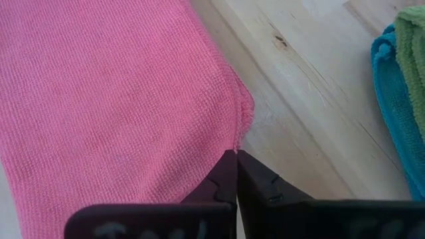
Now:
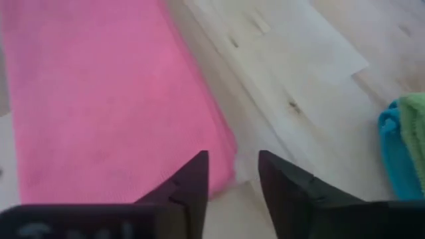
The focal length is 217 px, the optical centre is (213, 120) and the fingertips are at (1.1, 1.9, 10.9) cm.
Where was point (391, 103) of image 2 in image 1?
[385, 28]
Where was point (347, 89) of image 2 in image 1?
[338, 18]
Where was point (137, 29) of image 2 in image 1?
out of view
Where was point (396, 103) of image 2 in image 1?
[391, 26]
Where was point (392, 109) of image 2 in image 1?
[387, 34]
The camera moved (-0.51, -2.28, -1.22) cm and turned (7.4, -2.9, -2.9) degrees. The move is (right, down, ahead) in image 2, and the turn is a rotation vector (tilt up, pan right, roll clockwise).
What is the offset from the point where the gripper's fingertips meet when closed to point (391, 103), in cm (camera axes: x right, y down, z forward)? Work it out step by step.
Same point in image 1: (385, 28)
Lens distortion: small
Corrected for the turn = (385, 28) rotated by (-7.4, 2.9, 2.9) degrees = (399, 65)
Parallax in y = 65 - 103 = -38 px
Pixels from centre = 65 - 120 = -55 px
Depth = (focal length · move down - pixels from centre · move ahead) / parallax = (217 · (-2.28) - (-55) · (-1.22)) / (-38) = (-494.76 - 67.1) / (-38) = -561.86 / (-38) = 14.8 cm
Right of the camera ≈ 12.4 cm
Down from the camera ≈ -1.2 cm
From the fingertips = (right, down, depth) - fingertips = (12.4, -1.2, 14.8) - (1.1, 1.9, 10.9) = (11.3, -3.1, 3.9) cm
If I closed now, would that point be between the fingertips? no
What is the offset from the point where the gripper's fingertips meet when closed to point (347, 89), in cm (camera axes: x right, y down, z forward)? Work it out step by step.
Same point in image 1: (338, 18)
Lens distortion: small
Corrected for the turn = (338, 18) rotated by (-7.4, 2.9, 2.9) degrees = (351, 54)
Parallax in y = 54 - 89 = -35 px
Pixels from centre = 54 - 120 = -66 px
Depth = (focal length · move down - pixels from centre · move ahead) / parallax = (217 · (-2.28) - (-66) · (-1.22)) / (-35) = (-494.76 - 80.52) / (-35) = -575.28 / (-35) = 16.4 cm
Right of the camera ≈ 10.3 cm
Down from the camera ≈ -2.4 cm
From the fingertips = (right, down, depth) - fingertips = (10.3, -2.4, 16.4) - (1.1, 1.9, 10.9) = (9.2, -4.3, 5.5) cm
If I closed now, would that point be between the fingertips? no
